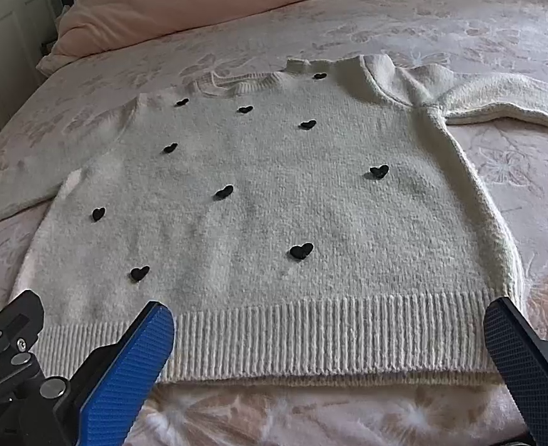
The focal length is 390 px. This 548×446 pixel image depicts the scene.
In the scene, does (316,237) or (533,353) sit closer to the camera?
(533,353)

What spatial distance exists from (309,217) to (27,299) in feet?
0.884

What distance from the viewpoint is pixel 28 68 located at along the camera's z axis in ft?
5.121

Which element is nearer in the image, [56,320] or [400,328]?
[400,328]

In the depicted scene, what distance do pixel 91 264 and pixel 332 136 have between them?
31.6 cm

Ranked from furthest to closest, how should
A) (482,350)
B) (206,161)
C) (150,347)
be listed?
(206,161)
(482,350)
(150,347)

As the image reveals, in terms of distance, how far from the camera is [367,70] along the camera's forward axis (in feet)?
1.764

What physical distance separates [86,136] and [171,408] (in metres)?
0.493

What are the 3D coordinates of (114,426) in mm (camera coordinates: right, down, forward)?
(-41, 50, 80)

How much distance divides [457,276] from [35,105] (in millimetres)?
981

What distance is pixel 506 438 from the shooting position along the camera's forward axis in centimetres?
22.1

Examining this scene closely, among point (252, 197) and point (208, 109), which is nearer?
point (252, 197)

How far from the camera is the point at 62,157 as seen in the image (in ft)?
1.862

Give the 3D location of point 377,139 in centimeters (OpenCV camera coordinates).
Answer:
(12.1, -9.8, 43.9)

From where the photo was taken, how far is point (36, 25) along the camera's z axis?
1597mm

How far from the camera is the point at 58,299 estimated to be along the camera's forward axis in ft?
1.132

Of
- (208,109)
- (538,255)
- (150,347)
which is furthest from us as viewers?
(208,109)

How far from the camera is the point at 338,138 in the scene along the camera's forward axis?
1.489ft

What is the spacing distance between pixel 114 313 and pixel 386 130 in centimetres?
36.4

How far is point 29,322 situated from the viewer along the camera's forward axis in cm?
13.8

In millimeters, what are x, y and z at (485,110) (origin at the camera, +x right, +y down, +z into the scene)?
(273, -146, 436)

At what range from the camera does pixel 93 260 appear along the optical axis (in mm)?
384

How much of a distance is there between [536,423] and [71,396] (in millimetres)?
108
